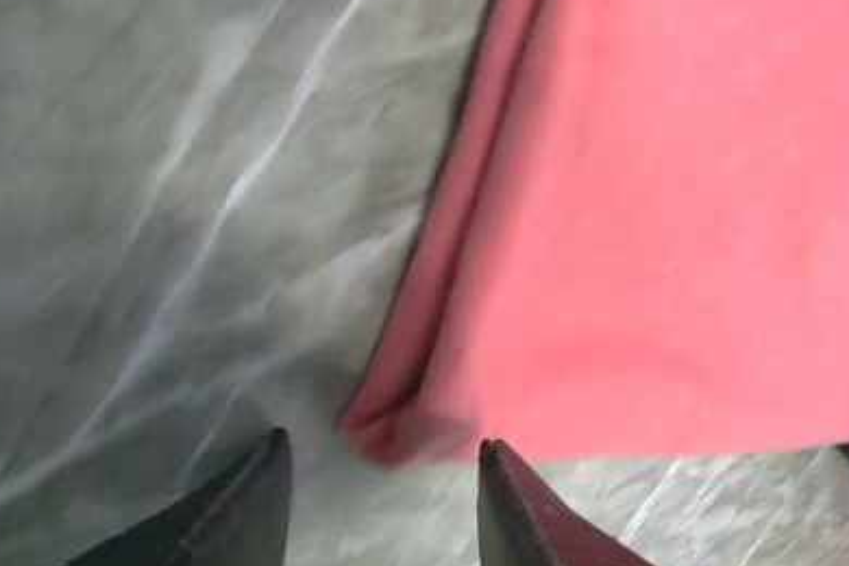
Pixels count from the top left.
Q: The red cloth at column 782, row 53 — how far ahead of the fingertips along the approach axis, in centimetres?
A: 8.3
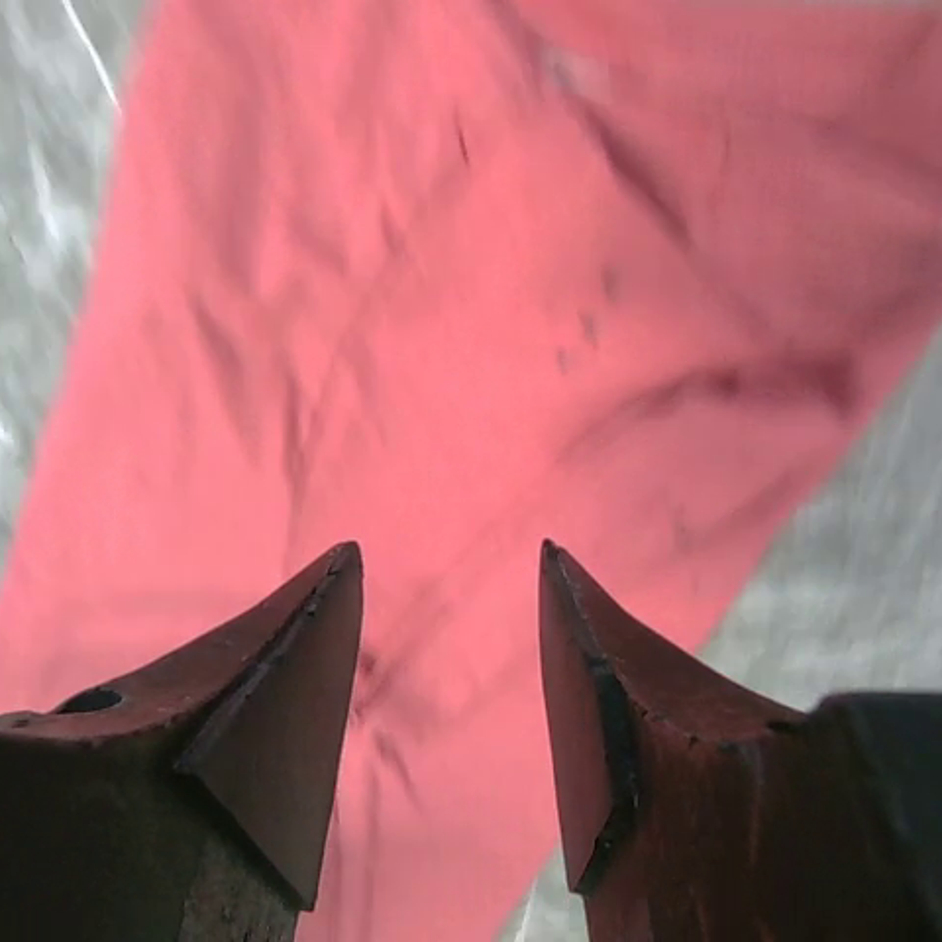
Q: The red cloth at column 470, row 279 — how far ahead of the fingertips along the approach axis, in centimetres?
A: 11.7
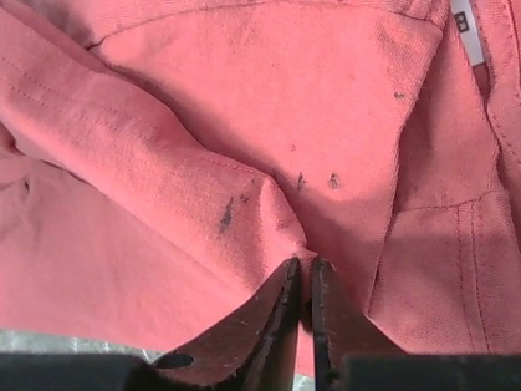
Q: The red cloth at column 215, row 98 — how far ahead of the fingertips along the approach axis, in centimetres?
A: 5.9
